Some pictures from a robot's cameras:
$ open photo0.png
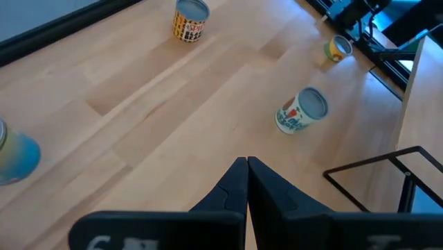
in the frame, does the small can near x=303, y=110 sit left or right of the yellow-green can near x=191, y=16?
right
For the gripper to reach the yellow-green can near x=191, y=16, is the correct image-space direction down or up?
up
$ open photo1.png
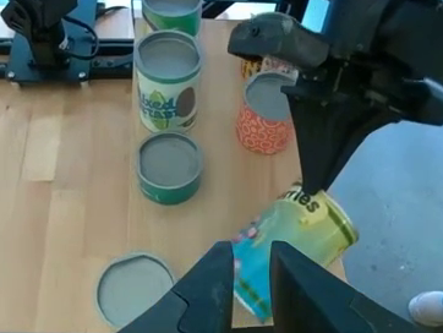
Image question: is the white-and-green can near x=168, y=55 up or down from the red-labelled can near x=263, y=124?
up
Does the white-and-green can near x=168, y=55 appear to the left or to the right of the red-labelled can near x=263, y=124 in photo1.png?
left
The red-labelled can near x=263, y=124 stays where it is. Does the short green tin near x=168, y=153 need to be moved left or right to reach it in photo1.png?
right
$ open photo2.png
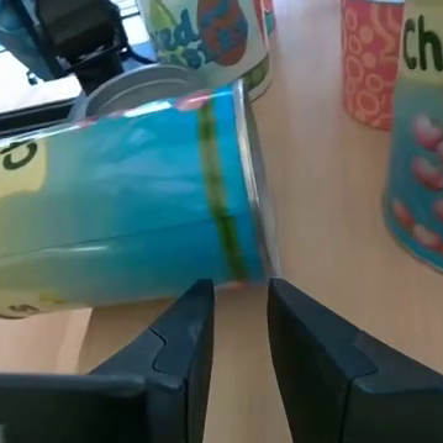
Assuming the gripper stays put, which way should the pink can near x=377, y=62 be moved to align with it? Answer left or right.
left
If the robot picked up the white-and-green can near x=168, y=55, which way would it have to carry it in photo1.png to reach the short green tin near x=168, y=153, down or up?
down
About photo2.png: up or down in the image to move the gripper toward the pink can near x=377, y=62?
up
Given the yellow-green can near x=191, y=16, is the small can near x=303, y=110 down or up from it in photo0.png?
down
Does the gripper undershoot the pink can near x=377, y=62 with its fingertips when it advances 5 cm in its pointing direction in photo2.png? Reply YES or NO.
YES
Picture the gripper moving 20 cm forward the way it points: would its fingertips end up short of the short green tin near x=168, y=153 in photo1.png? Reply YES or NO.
YES
